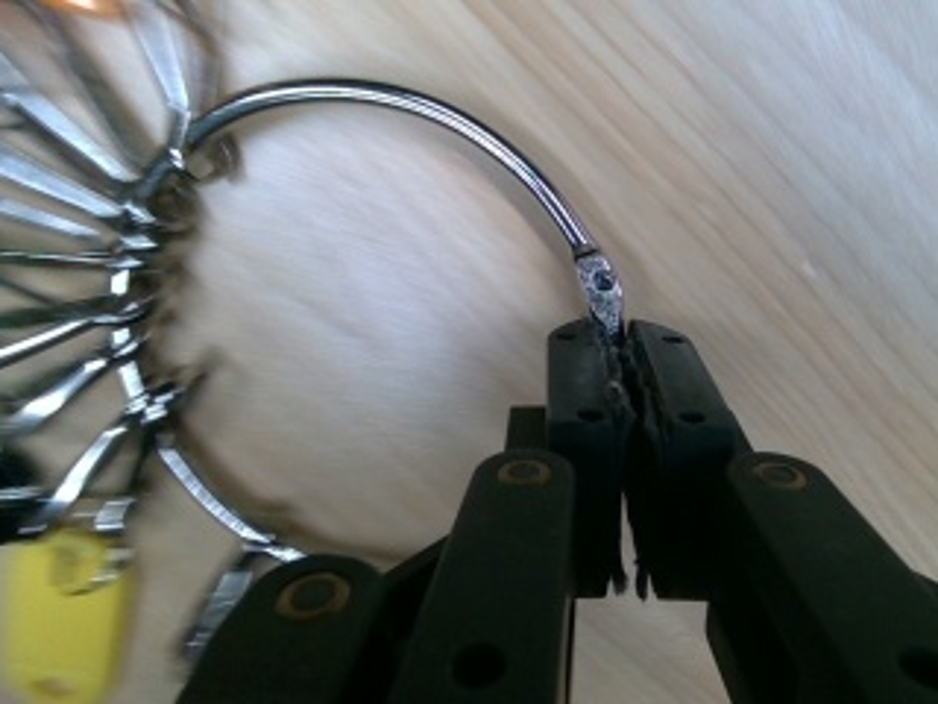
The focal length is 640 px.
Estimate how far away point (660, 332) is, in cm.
10.2
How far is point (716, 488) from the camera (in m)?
0.075
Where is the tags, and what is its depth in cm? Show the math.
Position in the image: (60, 617)
Edge pixels: (0, 613), (126, 619)
Size in pixels = √((126 - 0)² + (619 - 613)²) = 126 px
Real size ≈ 2.5 cm
Depth = focal length · real size / size in pixels = 640 · 2.5 / 126 = 12.7 cm
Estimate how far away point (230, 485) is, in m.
0.122
